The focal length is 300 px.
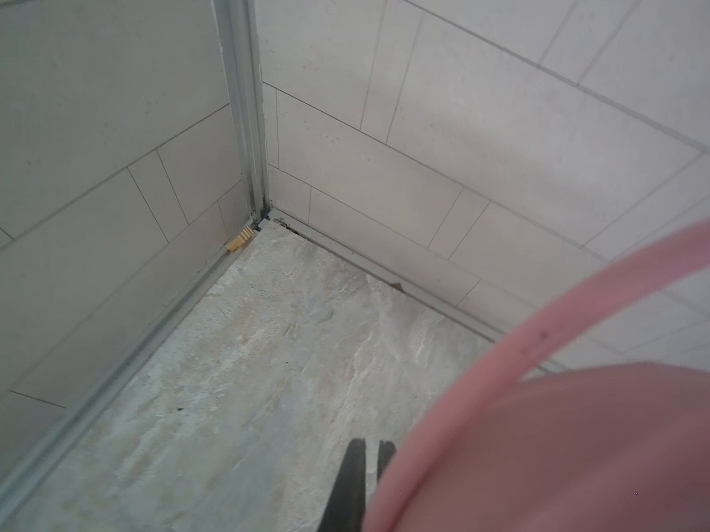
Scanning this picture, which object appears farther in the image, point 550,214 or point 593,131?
point 550,214

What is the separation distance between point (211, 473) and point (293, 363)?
0.146 metres

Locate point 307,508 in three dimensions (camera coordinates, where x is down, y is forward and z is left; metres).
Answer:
(0.262, 0.332, 0.054)

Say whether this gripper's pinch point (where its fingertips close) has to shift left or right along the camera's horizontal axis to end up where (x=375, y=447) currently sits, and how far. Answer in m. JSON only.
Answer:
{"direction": "right", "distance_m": 0.024}

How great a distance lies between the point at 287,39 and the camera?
0.358m

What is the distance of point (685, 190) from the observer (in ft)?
0.896

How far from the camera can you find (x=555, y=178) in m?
0.320

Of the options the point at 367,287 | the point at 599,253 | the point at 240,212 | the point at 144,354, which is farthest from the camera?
the point at 240,212

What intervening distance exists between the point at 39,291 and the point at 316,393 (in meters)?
0.307

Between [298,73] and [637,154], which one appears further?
[298,73]

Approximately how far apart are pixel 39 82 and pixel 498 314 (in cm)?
59.0

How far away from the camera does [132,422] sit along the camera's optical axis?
348 millimetres

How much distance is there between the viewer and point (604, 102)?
26.1cm

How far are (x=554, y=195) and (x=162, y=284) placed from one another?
1.742 ft

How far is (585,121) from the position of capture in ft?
0.906

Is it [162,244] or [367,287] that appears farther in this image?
[367,287]

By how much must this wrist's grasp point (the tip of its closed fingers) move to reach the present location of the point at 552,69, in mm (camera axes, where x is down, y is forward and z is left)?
(-216, 173, -171)

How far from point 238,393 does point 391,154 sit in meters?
0.350

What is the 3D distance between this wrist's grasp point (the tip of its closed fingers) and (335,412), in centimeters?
32.7

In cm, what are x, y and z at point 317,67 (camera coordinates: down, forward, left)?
(-21.6, 36.3, 4.3)

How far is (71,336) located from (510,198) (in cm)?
53.5

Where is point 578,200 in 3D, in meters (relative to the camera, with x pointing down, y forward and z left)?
(-0.067, 0.323, -0.247)

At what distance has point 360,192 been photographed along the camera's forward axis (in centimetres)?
46.2

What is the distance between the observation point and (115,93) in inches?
11.55

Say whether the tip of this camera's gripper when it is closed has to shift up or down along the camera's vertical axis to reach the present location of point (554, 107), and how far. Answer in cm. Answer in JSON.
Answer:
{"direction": "up", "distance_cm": 19.5}

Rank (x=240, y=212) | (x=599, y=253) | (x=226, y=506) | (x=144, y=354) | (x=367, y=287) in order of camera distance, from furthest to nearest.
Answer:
1. (x=240, y=212)
2. (x=367, y=287)
3. (x=144, y=354)
4. (x=599, y=253)
5. (x=226, y=506)

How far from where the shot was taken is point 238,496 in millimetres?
328
